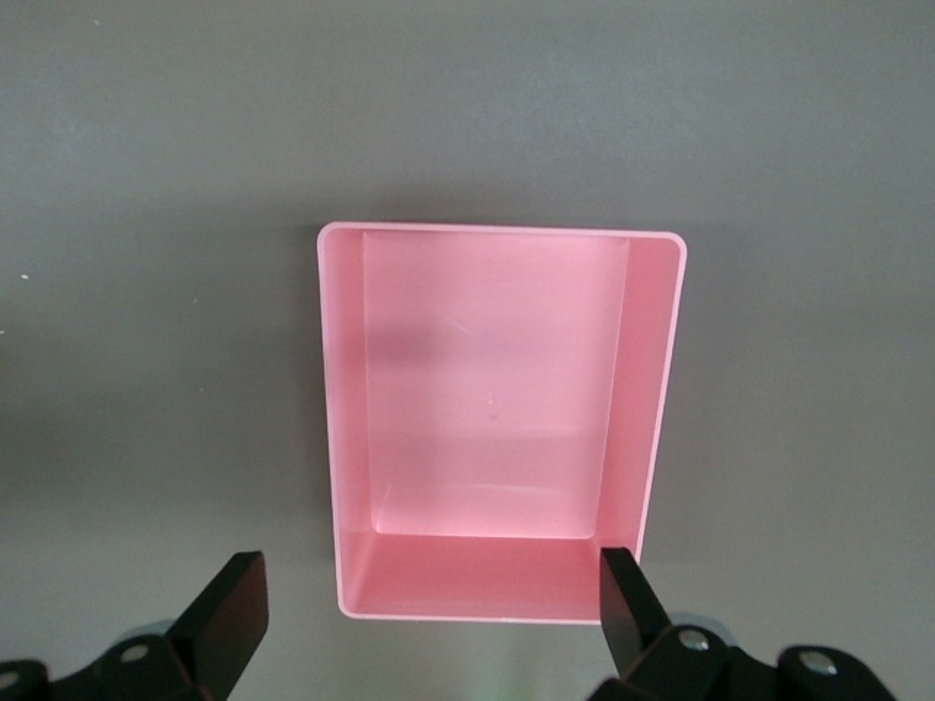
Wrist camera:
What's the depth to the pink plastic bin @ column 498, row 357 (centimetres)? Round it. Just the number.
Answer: 49
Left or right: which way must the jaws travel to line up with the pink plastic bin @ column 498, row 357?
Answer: right
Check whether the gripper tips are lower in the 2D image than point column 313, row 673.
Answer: no
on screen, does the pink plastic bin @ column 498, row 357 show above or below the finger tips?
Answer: above
